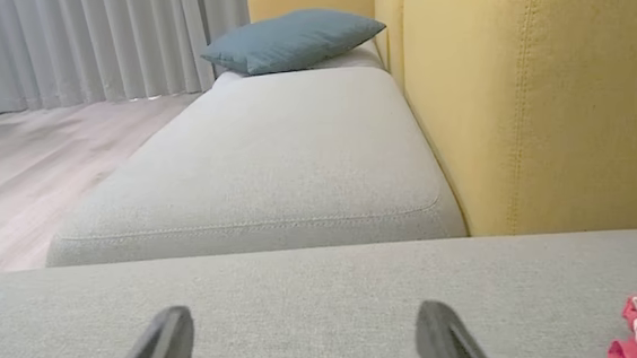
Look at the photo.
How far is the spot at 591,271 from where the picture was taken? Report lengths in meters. ~0.414 meters
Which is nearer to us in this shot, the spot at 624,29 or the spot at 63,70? The spot at 624,29
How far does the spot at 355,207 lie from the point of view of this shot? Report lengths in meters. ~0.692 meters
